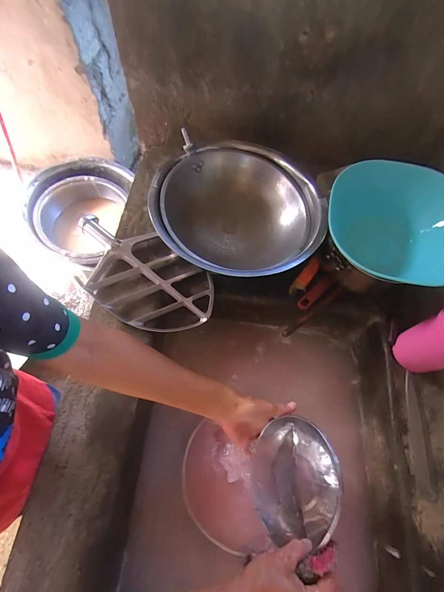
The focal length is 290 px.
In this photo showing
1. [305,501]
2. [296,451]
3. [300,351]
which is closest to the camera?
[305,501]

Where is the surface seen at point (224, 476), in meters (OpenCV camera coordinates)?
(0.003, 0.332, 0.503)

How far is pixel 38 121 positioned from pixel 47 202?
816 millimetres

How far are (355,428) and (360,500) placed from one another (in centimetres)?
12.0

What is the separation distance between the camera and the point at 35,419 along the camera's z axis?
1.785ft

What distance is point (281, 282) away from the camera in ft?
1.847

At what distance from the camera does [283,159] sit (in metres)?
0.622

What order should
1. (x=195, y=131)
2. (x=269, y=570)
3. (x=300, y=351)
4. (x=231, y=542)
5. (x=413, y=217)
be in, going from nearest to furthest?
(x=269, y=570)
(x=231, y=542)
(x=413, y=217)
(x=300, y=351)
(x=195, y=131)

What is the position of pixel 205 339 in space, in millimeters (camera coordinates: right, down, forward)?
(-38, 97, 613)

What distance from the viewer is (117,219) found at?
4.207 feet

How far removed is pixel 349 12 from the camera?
1.594ft

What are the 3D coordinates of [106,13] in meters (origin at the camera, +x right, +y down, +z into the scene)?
(-0.533, -1.276, 1.358)

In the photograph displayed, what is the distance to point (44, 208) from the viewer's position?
3.538ft

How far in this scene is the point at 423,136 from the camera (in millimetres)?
672

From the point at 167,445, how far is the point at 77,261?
0.761 m

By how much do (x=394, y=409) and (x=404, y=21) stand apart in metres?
0.617

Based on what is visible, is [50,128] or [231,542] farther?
[50,128]

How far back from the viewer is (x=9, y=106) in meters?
1.500

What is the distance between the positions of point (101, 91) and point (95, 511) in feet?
5.571

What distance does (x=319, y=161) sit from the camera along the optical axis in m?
0.758

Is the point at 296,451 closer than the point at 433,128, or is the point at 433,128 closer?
the point at 296,451

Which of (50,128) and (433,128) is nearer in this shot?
(433,128)

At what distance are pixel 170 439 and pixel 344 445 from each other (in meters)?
0.338
